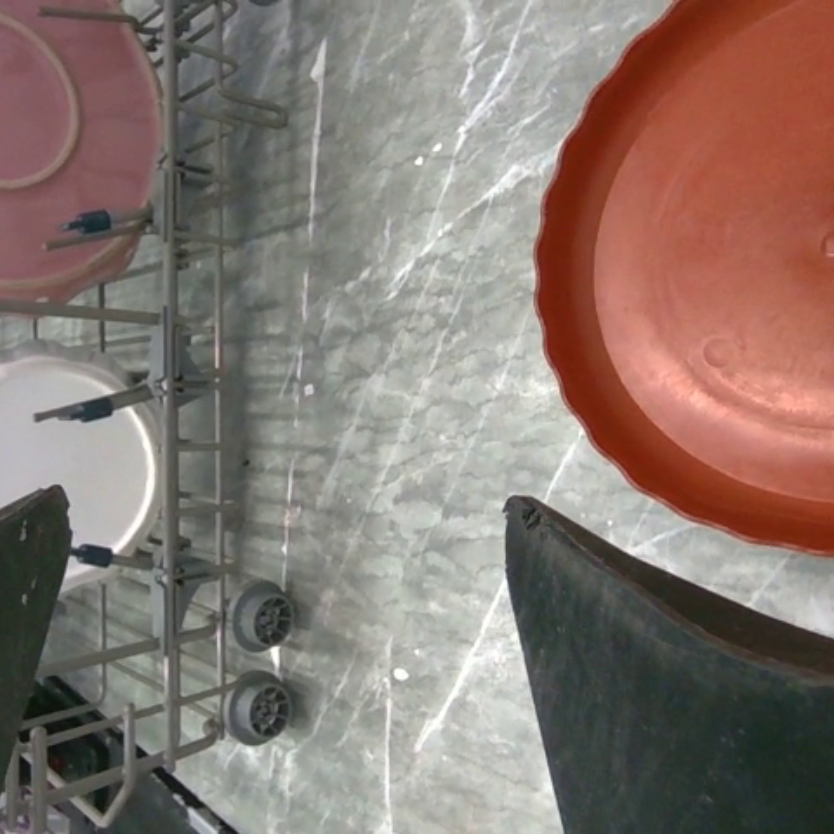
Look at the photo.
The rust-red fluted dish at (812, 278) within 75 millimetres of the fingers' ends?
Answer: no
